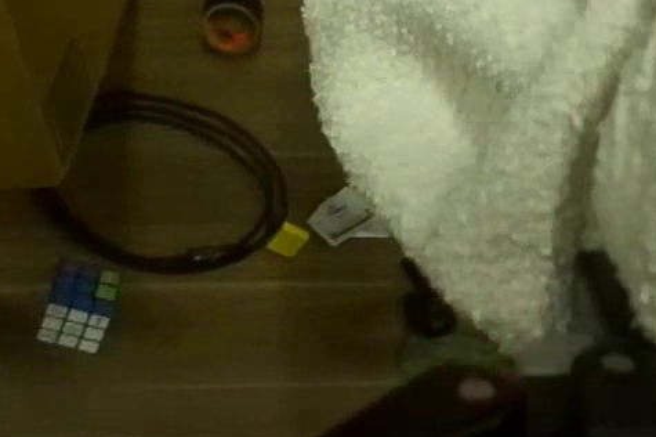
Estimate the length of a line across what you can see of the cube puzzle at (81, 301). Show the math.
Physical size ≈ 8.1 cm
Edges: (68, 349), (91, 266)
Apparent size = sqrt((91 - 68)^2 + (349 - 266)^2) = 86 px
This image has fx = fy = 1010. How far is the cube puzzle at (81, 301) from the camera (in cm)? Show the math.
Distance from the camera = focal length * physical size / apparent size = 1010 * 8.1 / 86 = 95.1 cm
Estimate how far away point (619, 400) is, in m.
0.12
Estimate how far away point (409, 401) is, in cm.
11.8
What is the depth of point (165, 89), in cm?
84.0
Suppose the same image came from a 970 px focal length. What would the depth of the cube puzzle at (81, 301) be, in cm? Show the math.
Distance from the camera = focal length * physical size / apparent size = 970 * 8.1 / 86 = 91.4 cm
